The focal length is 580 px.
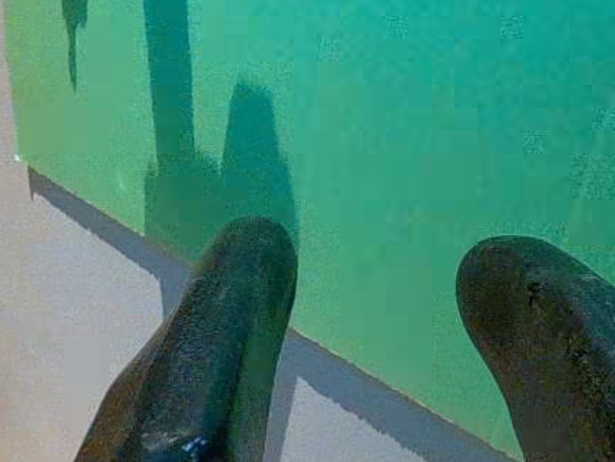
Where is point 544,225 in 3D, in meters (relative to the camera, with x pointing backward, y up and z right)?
(-0.190, 0.002, 0.080)

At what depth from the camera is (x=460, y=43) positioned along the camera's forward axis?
7.59 inches

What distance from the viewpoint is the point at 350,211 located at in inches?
9.61

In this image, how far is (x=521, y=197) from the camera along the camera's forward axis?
0.193 meters

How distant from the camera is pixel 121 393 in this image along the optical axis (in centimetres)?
6.4

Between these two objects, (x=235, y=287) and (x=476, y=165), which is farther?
(x=476, y=165)

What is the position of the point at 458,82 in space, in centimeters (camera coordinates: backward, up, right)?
(-19.7, 5.2, 5.3)

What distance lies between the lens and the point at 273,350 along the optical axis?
0.084 metres

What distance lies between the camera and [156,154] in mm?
329

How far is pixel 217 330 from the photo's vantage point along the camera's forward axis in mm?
67

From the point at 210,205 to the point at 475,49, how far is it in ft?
0.550

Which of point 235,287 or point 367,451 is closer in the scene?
point 235,287

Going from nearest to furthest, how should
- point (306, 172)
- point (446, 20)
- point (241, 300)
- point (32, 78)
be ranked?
point (241, 300)
point (446, 20)
point (306, 172)
point (32, 78)

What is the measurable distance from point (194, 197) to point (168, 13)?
95mm

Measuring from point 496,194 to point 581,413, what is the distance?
0.470 feet

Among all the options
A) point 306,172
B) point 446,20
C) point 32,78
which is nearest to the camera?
point 446,20

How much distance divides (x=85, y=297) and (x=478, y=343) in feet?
1.397

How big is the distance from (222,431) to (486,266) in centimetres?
5.2

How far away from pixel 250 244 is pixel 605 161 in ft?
0.442

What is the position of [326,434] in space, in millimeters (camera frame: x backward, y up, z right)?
(-314, -110, 11)

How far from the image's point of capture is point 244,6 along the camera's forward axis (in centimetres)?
25.4

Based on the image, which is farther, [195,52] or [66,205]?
[66,205]

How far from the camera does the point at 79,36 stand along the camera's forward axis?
0.348 meters
